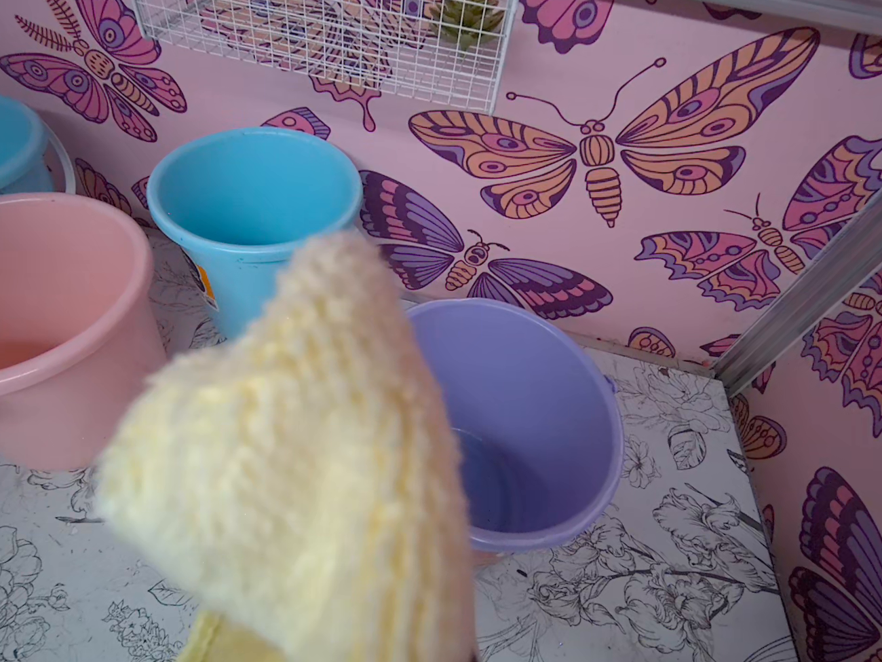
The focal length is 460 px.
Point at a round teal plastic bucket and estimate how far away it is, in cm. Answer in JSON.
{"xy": [247, 191], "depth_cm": 56.2}
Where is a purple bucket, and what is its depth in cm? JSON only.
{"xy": [528, 392], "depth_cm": 44.9}
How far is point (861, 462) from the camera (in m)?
0.46
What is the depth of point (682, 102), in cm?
45.1
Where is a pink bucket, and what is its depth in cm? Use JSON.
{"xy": [34, 386], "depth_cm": 32.5}
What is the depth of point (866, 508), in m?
0.44
